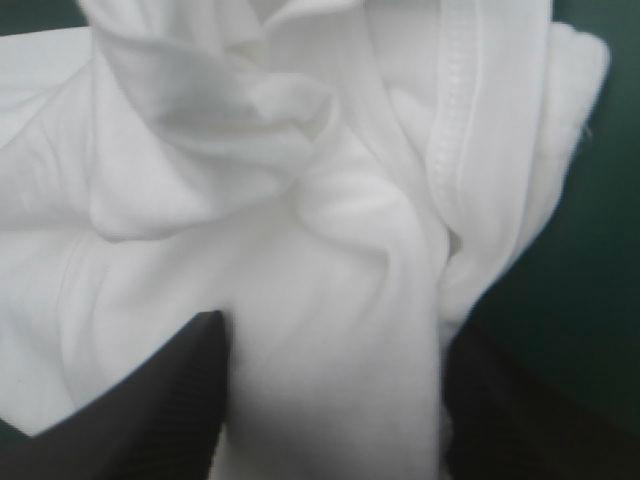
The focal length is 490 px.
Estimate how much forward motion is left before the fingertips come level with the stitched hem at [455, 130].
0.6 centimetres
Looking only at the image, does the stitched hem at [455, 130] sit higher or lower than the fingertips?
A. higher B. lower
A. higher
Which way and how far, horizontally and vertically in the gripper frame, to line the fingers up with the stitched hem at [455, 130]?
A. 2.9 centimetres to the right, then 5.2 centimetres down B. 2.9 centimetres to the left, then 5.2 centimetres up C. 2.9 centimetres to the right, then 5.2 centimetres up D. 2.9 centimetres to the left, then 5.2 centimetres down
C. 2.9 centimetres to the right, then 5.2 centimetres up
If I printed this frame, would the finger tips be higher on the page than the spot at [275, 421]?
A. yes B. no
A. yes
